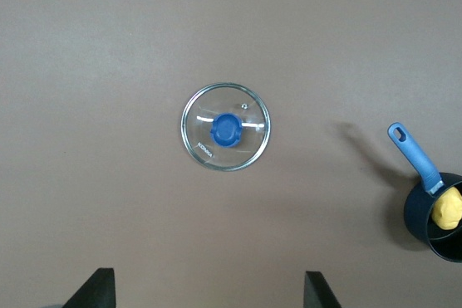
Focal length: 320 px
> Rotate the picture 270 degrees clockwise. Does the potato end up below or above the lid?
above
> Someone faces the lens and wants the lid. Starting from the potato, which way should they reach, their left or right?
right
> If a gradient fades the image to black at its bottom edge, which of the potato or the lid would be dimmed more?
the potato
